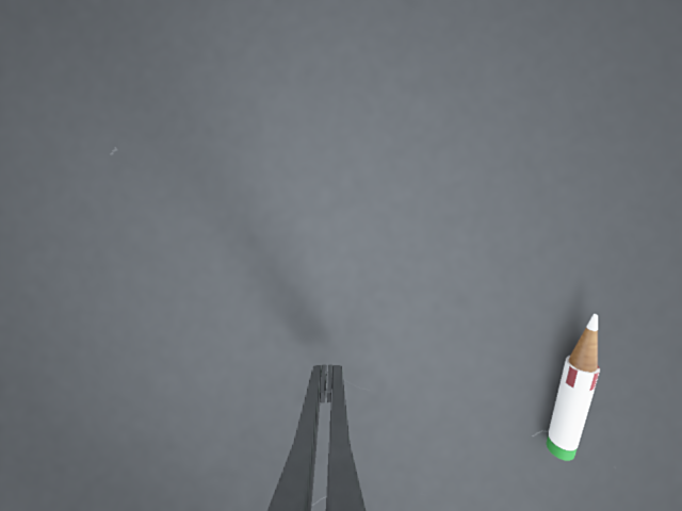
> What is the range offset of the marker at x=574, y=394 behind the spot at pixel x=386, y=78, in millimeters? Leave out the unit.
51
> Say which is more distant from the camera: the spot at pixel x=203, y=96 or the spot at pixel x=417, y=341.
spot at pixel x=417, y=341
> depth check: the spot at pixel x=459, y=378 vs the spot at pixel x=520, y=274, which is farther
spot at pixel x=459, y=378
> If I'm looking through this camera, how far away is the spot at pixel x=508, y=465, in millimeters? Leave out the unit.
212
